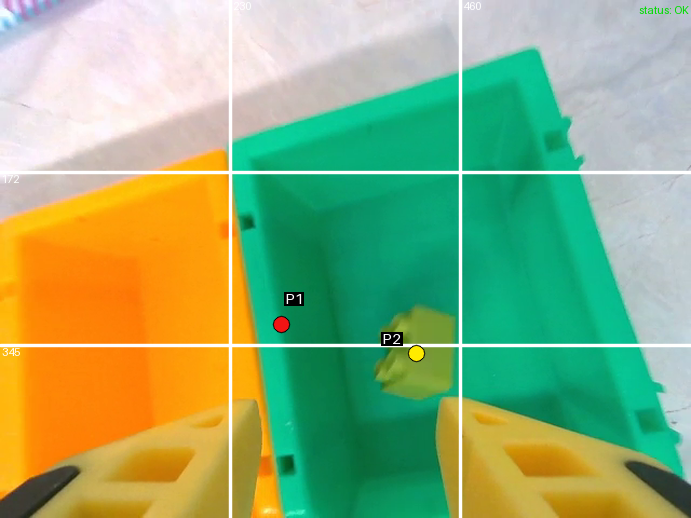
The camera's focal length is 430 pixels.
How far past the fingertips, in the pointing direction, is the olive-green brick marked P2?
Projected onto the approach axis, the distance from the fingertips to the olive-green brick marked P2 comes to 7.0 centimeters.
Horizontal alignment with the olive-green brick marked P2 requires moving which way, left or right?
To reach the olive-green brick marked P2, the hand has to go right.
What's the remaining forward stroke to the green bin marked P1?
Moving straight along its axis, the tool tip reaches the level of the green bin marked P1 after 6.1 centimeters.
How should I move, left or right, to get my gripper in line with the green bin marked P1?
To bring the tool in line with the green bin marked P1, nudge it left.
